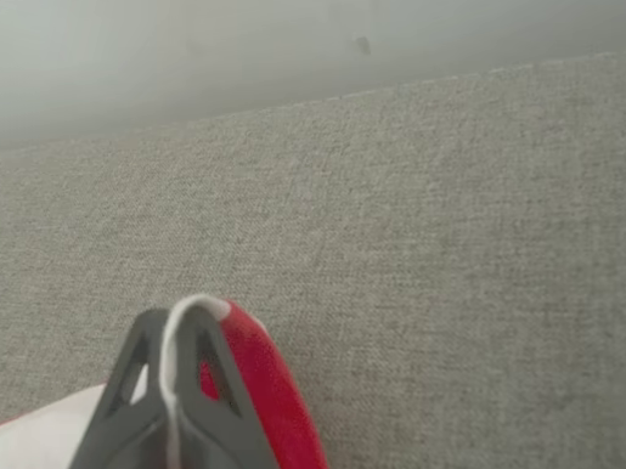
Prompt: Determine the distance from the spot at pixel (323,188) to the spot at pixel (187,182). I need it in cm. Answer in a sentence.
Response: distance from the spot at pixel (323,188) to the spot at pixel (187,182) is roughly 4.8cm

Prompt: camera distance: the spot at pixel (463,196) less than the spot at pixel (114,229)?
Response: yes

Prompt: Between the spot at pixel (596,331) and the spot at pixel (323,188), what's closest to the camera? Answer in a sentence.
Response: In this photo, of the spot at pixel (596,331) and the spot at pixel (323,188), the one closer to the camera is the spot at pixel (596,331).

Prompt: Which sits closer to the camera, the spot at pixel (220,184) or the spot at pixel (336,442), in this frame? Answer in a sentence.
Response: Of the spot at pixel (220,184) and the spot at pixel (336,442), the camera is closer to the spot at pixel (336,442).

Prompt: How far off is the spot at pixel (187,182) from whoever took this picture? I need it in cm. Answer in a sentence.
Response: Looking through the camera, the spot at pixel (187,182) is about 18.8cm away.

